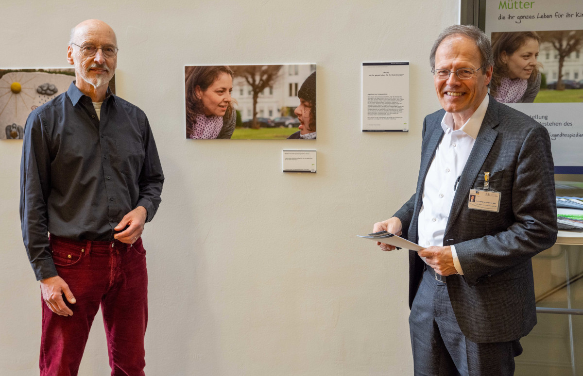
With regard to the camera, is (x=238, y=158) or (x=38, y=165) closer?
(x=38, y=165)

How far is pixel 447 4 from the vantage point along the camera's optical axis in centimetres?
200

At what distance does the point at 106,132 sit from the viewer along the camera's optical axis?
167 centimetres

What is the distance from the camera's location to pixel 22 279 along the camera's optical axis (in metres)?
2.29

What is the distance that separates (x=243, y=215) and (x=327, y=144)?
583 mm

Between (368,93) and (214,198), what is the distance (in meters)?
0.98

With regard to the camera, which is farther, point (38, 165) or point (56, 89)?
point (56, 89)

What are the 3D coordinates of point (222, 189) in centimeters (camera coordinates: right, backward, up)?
(-37, -220, -1)

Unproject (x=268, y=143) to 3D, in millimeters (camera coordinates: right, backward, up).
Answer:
(-119, -2160, 233)

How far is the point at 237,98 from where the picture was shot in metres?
2.15

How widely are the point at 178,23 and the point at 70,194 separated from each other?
42.7 inches

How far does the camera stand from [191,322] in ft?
7.43

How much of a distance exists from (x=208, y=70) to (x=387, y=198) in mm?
1145

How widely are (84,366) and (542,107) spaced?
9.13ft

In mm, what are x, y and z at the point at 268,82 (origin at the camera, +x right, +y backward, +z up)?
(-117, -2117, 544)

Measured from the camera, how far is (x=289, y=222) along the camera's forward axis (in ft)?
7.15

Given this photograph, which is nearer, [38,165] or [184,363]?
[38,165]

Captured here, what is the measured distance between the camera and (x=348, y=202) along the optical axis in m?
2.14

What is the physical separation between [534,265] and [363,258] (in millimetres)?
1021

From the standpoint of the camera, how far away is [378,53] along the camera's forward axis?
2057 millimetres

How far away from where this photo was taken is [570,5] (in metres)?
1.97

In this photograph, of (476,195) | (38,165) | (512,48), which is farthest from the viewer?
(512,48)

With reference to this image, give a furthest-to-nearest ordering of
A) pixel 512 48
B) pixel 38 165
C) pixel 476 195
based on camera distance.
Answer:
pixel 512 48 > pixel 38 165 > pixel 476 195
